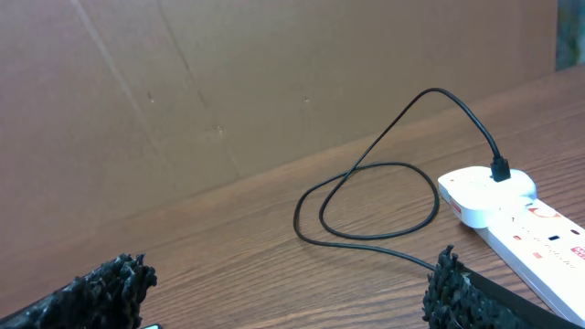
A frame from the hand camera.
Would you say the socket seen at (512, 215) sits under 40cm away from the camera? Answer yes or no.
Yes
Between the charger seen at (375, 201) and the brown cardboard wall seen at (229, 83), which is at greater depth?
The brown cardboard wall
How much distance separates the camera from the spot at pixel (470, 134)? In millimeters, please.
Approx. 475mm
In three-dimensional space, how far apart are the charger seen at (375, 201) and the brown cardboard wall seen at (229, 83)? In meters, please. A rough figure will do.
Approx. 0.36m
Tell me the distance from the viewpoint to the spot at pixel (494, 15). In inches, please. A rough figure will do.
Approx. 21in
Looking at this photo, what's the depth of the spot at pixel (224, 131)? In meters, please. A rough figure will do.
Approx. 0.62m
